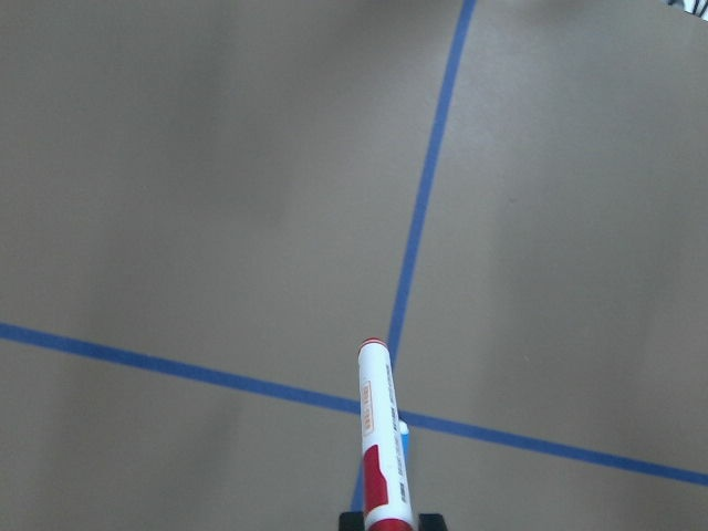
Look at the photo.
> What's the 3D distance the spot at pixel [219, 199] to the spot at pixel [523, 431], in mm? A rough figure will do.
299 millimetres.
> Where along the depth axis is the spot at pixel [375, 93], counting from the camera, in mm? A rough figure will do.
399 millimetres.
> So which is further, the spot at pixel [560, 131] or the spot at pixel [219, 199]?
The spot at pixel [560, 131].
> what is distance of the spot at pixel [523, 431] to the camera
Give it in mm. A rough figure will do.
414 millimetres.
